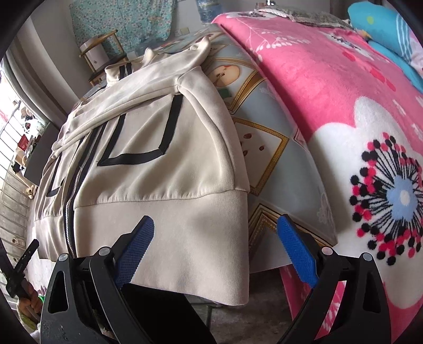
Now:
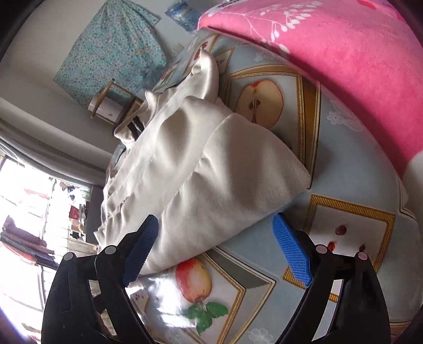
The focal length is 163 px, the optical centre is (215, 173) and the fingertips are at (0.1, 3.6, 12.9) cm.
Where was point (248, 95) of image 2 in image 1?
[220, 70]
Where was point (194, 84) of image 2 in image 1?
[187, 55]
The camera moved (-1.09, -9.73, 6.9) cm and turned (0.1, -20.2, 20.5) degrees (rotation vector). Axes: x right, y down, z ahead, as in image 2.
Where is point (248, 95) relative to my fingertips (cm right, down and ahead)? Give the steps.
Same point in image 1: (220, 70)
Lens distortion: too large to triangulate
Depth by eye: about 17.3 cm
Right of the camera: about 3.9 cm
Down from the camera: about -9.1 cm
From the fingertips = (right, down, depth) - fingertips = (3.9, -9.1, 17.3) - (0.1, 3.6, 12.9) = (3.8, -12.7, 4.4) cm
Between the fingers? no
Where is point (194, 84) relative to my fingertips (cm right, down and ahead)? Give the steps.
Same point in image 1: (187, 55)
Lens distortion: too large to triangulate
Depth by eye: about 25.3 cm
Right of the camera: about -3.7 cm
Down from the camera: about -15.5 cm
From the fingertips = (right, down, depth) - fingertips = (-3.7, -15.5, 25.3) - (0.1, 3.6, 12.9) = (-3.8, -19.1, 12.4) cm
Between the fingers? no
